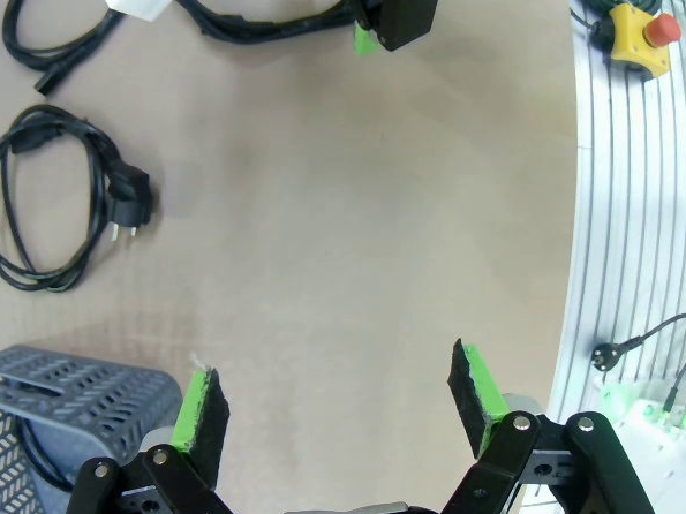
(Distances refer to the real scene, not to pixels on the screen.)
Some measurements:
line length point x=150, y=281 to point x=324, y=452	7.7 inches
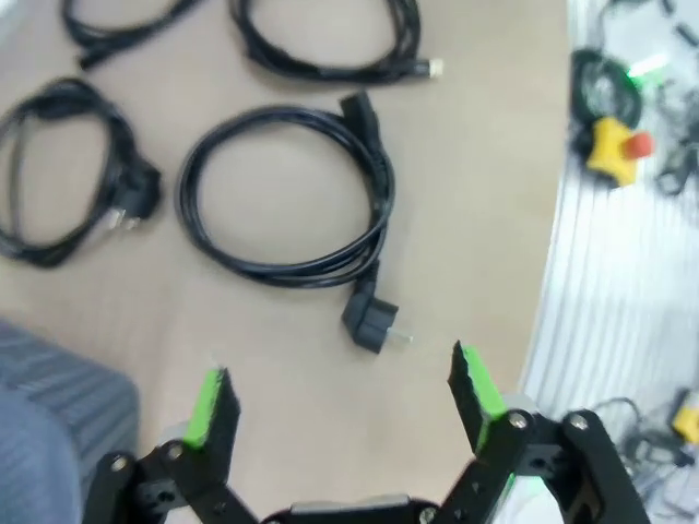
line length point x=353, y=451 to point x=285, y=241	6.8 inches
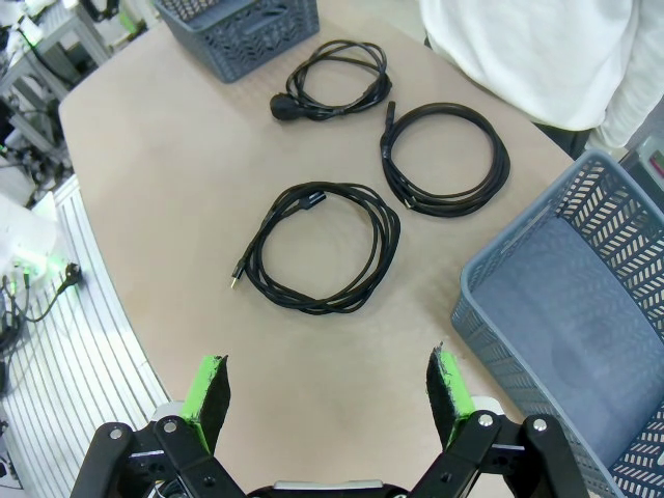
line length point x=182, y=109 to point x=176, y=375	16.6 inches
